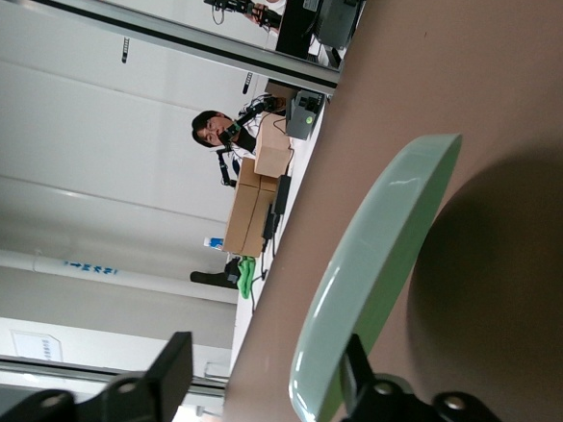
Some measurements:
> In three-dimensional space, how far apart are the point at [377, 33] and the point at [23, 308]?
Approximately 319.1 cm.
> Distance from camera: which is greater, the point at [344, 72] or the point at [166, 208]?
The point at [166, 208].
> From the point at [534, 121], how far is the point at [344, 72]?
Approximately 48.4 cm.
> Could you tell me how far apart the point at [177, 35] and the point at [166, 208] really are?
Approximately 234.8 cm.
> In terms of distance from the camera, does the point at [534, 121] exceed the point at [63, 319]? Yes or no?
No.
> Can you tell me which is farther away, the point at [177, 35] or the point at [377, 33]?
The point at [177, 35].
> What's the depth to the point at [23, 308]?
Approximately 277.0 cm.
